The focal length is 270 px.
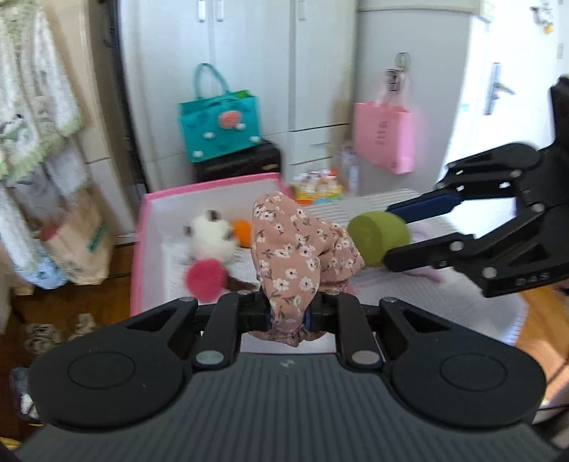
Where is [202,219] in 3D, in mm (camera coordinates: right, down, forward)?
(-118, 1, 365)

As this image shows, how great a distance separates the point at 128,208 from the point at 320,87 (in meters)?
1.128

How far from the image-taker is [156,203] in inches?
14.31

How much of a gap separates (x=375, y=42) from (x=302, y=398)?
1.336 m

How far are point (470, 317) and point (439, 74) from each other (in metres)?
0.833

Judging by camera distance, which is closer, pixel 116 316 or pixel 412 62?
pixel 412 62

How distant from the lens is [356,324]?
80mm

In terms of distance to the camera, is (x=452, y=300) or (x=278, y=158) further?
(x=278, y=158)

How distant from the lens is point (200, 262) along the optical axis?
0.339 meters

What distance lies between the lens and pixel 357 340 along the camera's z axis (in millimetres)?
70

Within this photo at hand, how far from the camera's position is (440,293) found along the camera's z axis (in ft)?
1.170

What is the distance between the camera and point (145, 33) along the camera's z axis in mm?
696

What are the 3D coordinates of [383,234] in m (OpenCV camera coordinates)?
(0.062, 0.010, 0.162)

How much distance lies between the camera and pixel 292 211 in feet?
0.445

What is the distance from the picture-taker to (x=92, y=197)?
41.03 inches

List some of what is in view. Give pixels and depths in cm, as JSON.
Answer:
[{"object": "striped table", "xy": [409, 284], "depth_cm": 37.2}, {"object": "pink pompom", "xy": [206, 279], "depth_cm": 32.4}, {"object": "pink bag", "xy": [384, 137], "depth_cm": 102.4}, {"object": "pink box", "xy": [140, 249], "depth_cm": 27.5}, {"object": "pink floral cloth", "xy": [295, 249], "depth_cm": 11.8}, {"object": "teal bag", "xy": [218, 126], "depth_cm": 88.5}]

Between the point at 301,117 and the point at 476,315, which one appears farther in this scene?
the point at 301,117

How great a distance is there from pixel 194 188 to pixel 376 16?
1178 millimetres
